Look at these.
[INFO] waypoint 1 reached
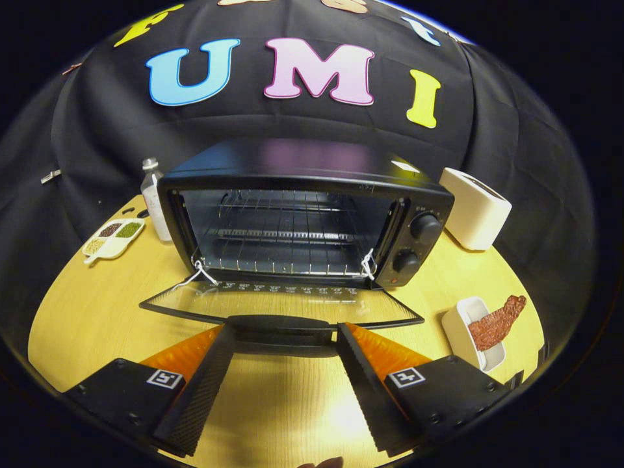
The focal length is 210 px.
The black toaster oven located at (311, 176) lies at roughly 184 mm from the camera.
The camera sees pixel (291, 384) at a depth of 172 mm.
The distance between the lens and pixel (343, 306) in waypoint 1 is 264 mm.
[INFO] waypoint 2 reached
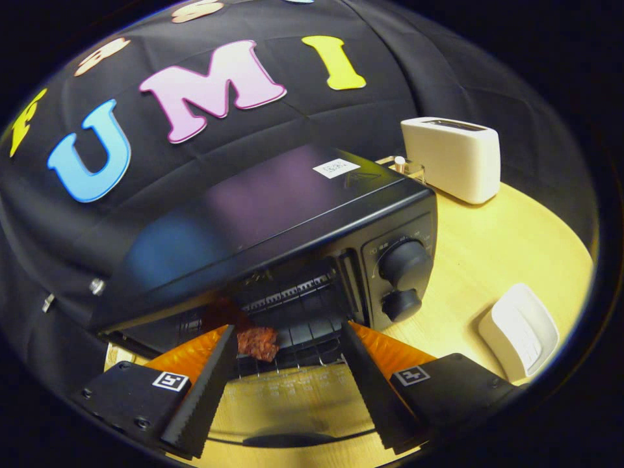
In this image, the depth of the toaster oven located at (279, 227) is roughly 127 mm.
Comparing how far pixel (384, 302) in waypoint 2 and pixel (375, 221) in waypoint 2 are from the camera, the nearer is pixel (375, 221) in waypoint 2.
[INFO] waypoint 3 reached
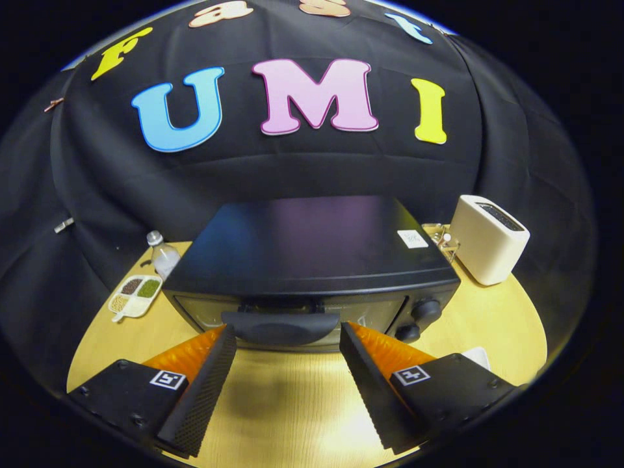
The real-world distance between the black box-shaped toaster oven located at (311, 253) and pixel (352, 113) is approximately 610 mm.
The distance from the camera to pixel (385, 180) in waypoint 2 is 137 mm.
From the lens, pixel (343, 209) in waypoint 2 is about 123 mm away.
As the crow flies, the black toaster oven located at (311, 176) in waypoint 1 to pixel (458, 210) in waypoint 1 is 462 mm.
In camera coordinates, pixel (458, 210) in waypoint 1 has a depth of 449 mm.
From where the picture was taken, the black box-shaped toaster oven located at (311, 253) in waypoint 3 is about 214 mm away.
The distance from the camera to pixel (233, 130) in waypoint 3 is 566 mm.
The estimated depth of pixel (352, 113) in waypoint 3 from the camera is 577 mm.
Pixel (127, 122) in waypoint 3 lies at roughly 441 mm from the camera.
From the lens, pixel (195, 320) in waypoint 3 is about 200 mm away.
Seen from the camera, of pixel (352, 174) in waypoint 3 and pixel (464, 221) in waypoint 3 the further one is pixel (352, 174) in waypoint 3.
